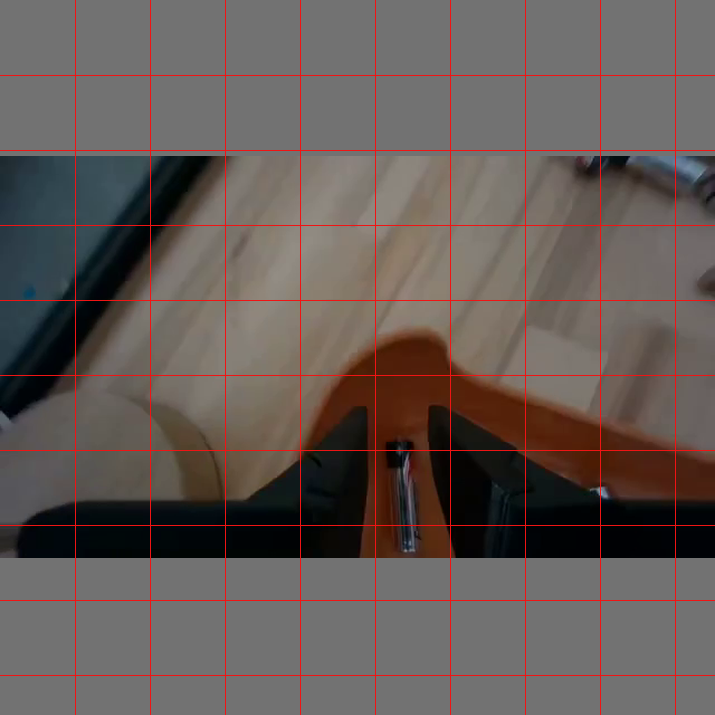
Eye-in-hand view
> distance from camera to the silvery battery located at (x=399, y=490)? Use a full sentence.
From the viewpoint of this photo, the silvery battery located at (x=399, y=490) is 16.8 cm away.
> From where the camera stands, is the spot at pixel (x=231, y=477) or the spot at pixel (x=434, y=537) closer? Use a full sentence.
Looking at the spot at pixel (x=231, y=477) and the spot at pixel (x=434, y=537), what sits nearer the lens is the spot at pixel (x=434, y=537).
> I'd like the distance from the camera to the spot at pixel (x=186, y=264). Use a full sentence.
From the lens, the spot at pixel (x=186, y=264) is about 24.8 cm away.
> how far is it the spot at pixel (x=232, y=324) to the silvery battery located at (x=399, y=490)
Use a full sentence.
distance from the spot at pixel (x=232, y=324) to the silvery battery located at (x=399, y=490) is roughly 14.2 cm
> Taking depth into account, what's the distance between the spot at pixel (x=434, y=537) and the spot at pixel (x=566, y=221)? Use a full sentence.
The 3D distance between the spot at pixel (x=434, y=537) and the spot at pixel (x=566, y=221) comes to 18.7 cm.
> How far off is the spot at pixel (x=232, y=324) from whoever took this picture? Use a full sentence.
The spot at pixel (x=232, y=324) lies at roughly 22.7 cm from the camera.
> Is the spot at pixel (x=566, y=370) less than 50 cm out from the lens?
Yes
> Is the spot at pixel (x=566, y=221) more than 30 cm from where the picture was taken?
No
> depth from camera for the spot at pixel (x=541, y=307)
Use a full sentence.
The spot at pixel (x=541, y=307) lies at roughly 19.4 cm from the camera.
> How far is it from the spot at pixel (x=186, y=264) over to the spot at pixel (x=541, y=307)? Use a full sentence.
The estimated distance from the spot at pixel (x=541, y=307) to the spot at pixel (x=186, y=264) is 22.7 cm.
